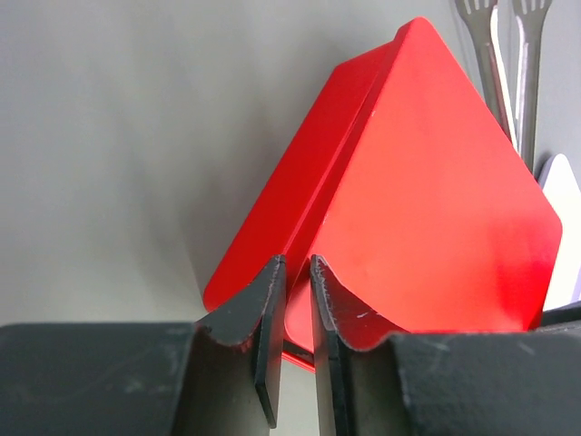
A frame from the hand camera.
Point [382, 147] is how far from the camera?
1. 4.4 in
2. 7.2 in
2
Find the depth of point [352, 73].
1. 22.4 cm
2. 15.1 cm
1
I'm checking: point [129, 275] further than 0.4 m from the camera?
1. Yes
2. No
2
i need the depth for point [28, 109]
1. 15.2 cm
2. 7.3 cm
1
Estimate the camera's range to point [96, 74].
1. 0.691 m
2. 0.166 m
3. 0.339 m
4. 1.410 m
2
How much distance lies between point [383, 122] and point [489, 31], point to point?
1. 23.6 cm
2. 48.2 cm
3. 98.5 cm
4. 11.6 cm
1
